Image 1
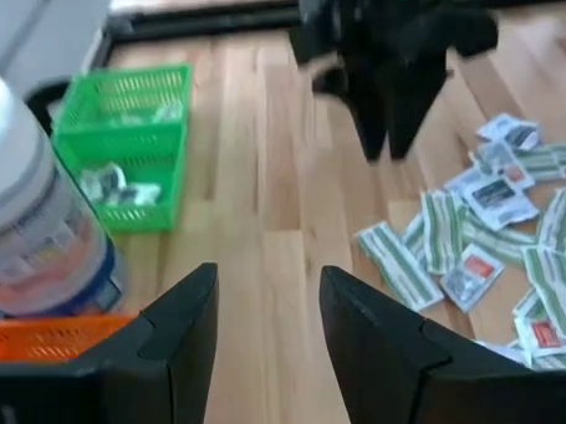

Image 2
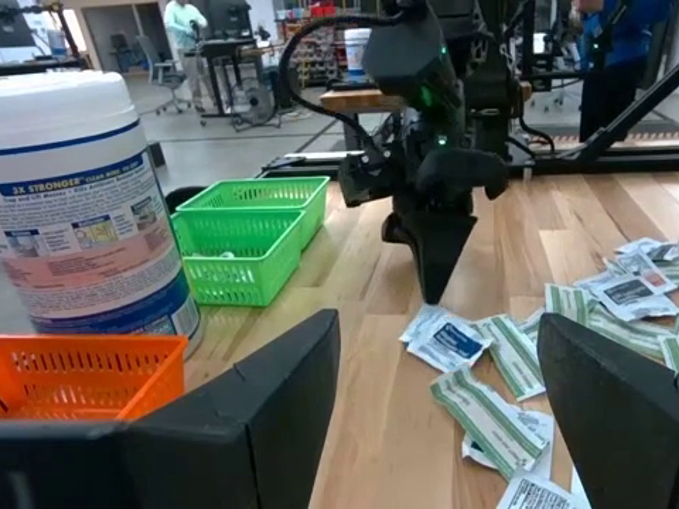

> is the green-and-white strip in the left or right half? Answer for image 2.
right
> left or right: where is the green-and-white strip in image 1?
right
